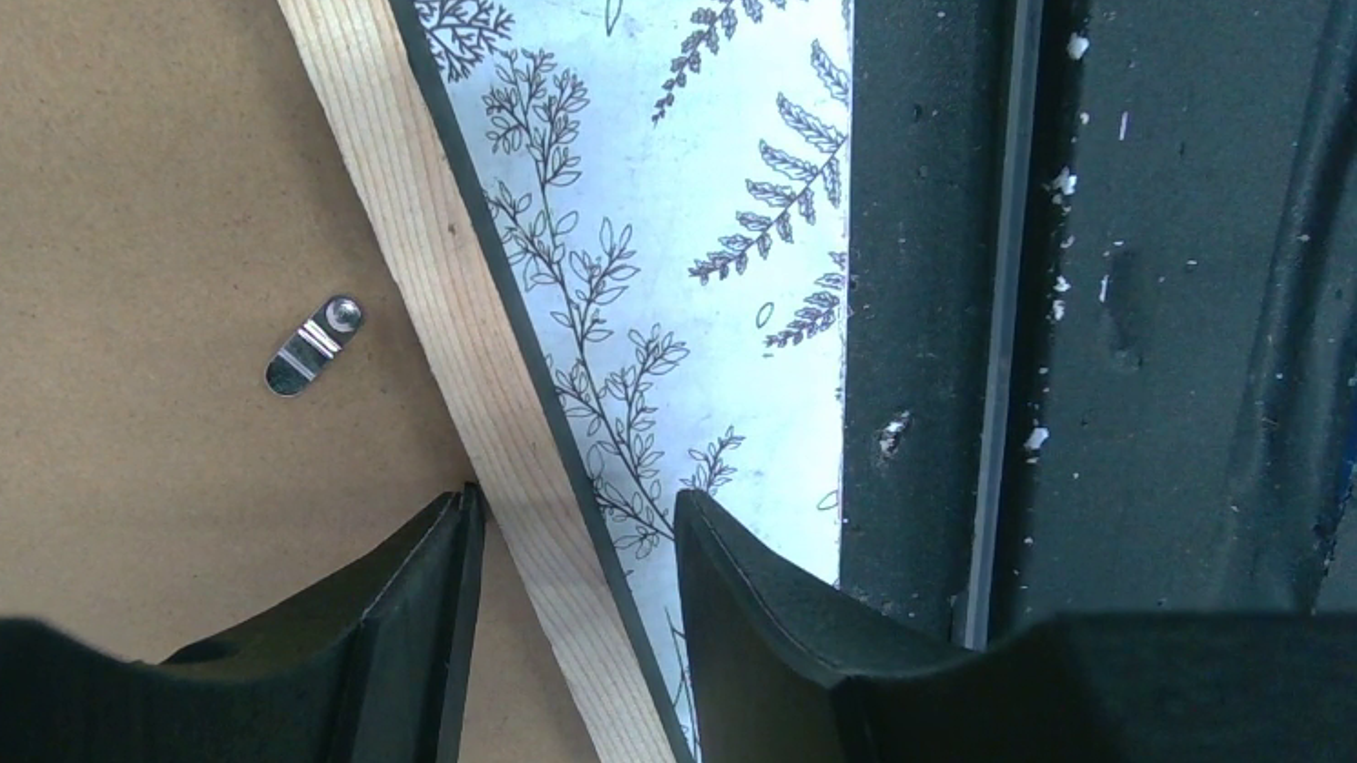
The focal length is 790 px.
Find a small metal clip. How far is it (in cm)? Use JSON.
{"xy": [319, 337], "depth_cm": 13.7}
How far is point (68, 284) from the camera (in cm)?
13.5
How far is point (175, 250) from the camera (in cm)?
13.3
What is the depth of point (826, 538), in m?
0.165
